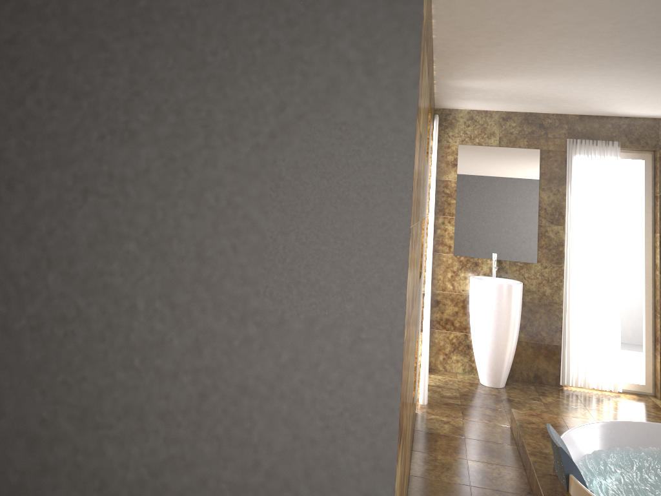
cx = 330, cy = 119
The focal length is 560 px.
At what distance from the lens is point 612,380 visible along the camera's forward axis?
4927mm

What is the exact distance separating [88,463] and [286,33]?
1.59 m

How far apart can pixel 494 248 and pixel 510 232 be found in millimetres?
213

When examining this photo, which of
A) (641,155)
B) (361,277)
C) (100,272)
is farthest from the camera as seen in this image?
(641,155)

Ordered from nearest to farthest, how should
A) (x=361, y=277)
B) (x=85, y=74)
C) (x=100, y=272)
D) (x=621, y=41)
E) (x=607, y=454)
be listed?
1. (x=361, y=277)
2. (x=100, y=272)
3. (x=85, y=74)
4. (x=621, y=41)
5. (x=607, y=454)

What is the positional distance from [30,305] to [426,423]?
300 cm

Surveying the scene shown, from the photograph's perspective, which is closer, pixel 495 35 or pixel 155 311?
pixel 155 311

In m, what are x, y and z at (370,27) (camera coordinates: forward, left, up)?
(1.91, -0.14, 0.31)

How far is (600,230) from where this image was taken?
17.0 ft

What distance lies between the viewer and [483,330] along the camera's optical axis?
4864 mm

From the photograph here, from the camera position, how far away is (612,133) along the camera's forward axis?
529 cm

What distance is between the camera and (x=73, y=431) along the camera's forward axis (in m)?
1.88

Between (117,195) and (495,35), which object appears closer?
(117,195)

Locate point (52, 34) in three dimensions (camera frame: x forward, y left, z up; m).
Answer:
(2.14, 1.07, 0.33)

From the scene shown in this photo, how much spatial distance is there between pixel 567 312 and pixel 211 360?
4235 mm

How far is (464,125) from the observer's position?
219 inches

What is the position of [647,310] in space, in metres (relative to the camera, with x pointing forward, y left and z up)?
(5.09, -2.89, -1.75)

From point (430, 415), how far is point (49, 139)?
340cm

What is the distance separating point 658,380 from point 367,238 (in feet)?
15.1

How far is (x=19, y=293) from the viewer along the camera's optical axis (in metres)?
2.00

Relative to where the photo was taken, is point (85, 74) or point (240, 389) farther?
point (85, 74)

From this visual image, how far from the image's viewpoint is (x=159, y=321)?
1.88 metres

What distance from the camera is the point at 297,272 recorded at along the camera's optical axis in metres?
1.82
